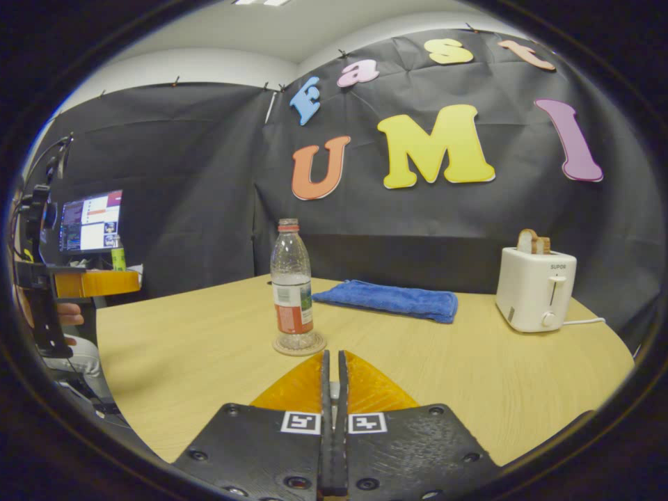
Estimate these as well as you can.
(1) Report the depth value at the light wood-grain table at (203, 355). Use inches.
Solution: 10.6
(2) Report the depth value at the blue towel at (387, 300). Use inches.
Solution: 18.8
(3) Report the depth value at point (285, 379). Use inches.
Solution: 3.9
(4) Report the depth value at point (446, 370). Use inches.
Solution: 8.8
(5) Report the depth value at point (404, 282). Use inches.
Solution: 25.4
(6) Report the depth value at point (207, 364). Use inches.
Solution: 9.7
